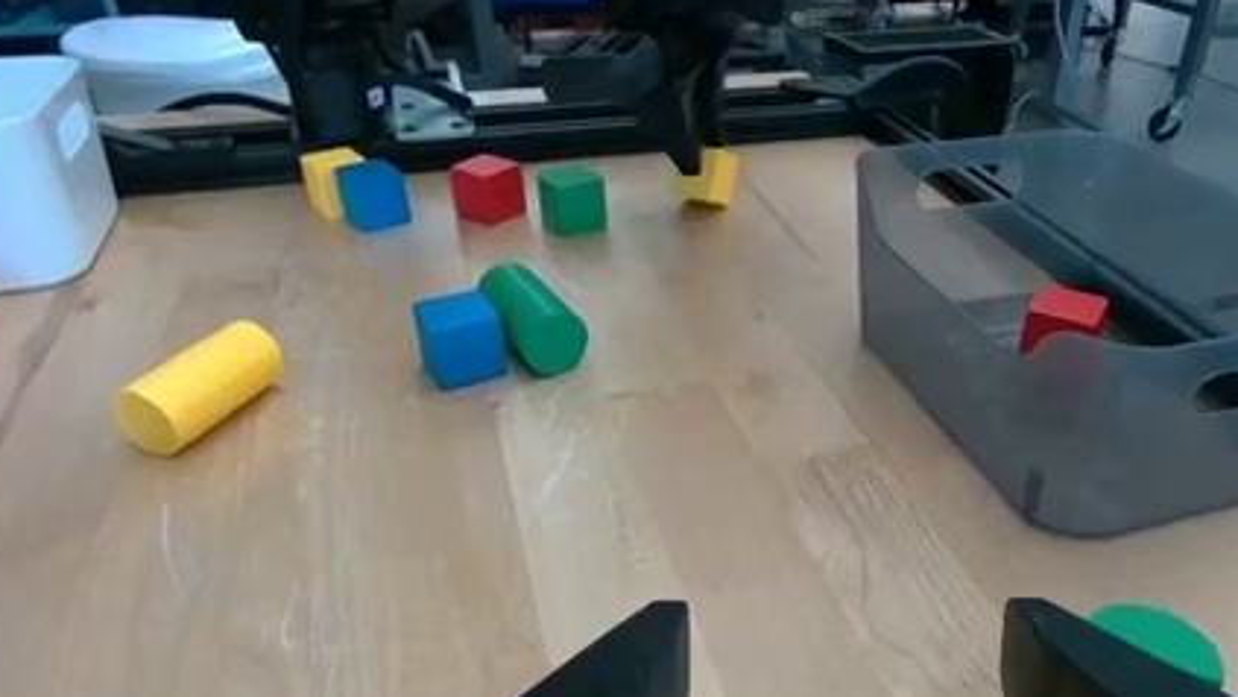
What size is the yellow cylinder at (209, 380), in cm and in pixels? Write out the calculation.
Physical size ≈ 6.7 cm
Endpoints: (128, 435), (274, 338)
Size in the image = √((274 − 128)² + (435 − 338)²) = 175 px
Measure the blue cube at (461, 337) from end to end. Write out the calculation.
Physical size ≈ 3.7 cm
Endpoints: (452, 297), (471, 382)
Size in the image = √((471 − 452)² + (382 − 297)²) = 87 px
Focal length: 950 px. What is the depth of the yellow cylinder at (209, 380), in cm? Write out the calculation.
Distance from the camera = focal length × physical size ÷ size in the image = 950 × 6.7 ÷ 175 = 36.4 cm
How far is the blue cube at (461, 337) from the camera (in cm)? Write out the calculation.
Distance from the camera = focal length × physical size ÷ size in the image = 950 × 3.7 ÷ 87 = 40.4 cm
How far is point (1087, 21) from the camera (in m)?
3.978
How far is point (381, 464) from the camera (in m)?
0.366
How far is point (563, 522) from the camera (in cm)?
34.0
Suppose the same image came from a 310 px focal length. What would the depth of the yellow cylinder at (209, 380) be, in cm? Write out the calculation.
Distance from the camera = focal length × physical size ÷ size in the image = 310 × 6.7 ÷ 175 = 11.9 cm
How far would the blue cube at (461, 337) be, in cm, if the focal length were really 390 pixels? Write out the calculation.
Distance from the camera = focal length × physical size ÷ size in the image = 390 × 3.7 ÷ 87 = 16.6 cm
